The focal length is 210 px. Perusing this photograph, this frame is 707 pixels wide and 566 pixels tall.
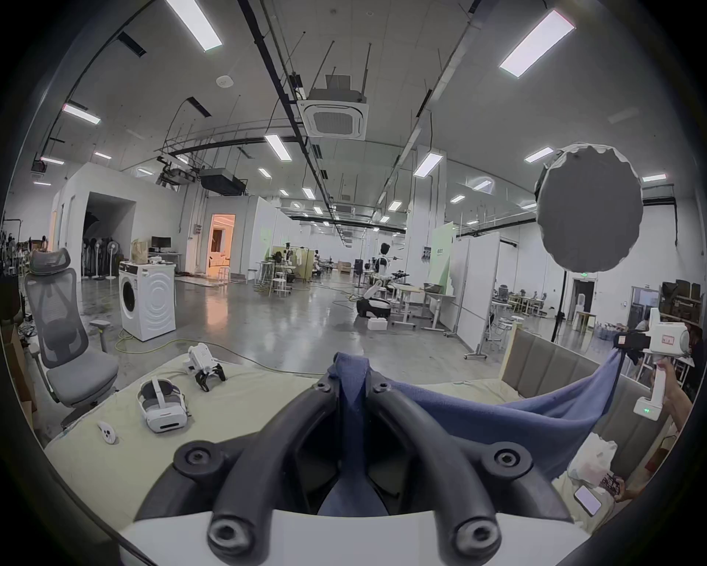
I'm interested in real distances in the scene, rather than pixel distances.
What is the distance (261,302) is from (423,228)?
4.751 metres

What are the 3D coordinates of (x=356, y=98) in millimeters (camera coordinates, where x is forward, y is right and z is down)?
(2180, 39, -2594)

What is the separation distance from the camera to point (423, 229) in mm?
5754

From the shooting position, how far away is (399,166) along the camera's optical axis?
5454 millimetres

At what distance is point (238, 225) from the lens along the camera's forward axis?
19.933 ft

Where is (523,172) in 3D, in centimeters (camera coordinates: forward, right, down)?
(462.9, 548.8, -360.3)

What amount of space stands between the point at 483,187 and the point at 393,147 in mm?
3545

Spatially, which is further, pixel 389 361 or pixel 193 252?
pixel 193 252

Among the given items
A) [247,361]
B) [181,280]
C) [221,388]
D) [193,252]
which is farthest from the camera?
[193,252]

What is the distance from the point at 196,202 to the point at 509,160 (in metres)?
10.082

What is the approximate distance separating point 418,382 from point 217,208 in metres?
7.620

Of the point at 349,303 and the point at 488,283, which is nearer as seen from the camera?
the point at 488,283

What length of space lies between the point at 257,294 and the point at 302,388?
4563 millimetres

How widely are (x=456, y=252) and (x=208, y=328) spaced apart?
4.424m

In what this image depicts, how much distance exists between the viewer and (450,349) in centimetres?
281.8

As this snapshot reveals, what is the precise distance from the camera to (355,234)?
705.5cm

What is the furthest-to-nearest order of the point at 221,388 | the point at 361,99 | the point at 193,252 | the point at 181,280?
1. the point at 193,252
2. the point at 181,280
3. the point at 361,99
4. the point at 221,388

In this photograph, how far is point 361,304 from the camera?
413.4cm

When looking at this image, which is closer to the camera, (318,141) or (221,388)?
(221,388)

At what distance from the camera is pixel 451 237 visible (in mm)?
3662

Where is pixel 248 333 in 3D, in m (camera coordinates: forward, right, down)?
(2.567, -1.451, 0.685)

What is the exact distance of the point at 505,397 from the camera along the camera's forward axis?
32.83 inches

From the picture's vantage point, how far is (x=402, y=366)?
222.5 cm
